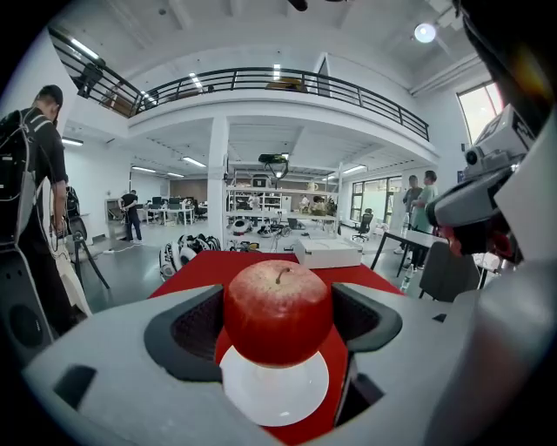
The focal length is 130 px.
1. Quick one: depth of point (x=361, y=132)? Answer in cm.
roughly 194.5 cm
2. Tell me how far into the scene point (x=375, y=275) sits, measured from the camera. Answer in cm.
roughly 39.3 cm
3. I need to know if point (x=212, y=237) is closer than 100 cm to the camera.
no
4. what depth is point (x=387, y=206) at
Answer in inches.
roughly 181.2 in
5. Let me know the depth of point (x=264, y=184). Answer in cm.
roughly 223.8 cm
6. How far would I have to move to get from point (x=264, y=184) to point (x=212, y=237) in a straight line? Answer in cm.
roughly 123.9 cm
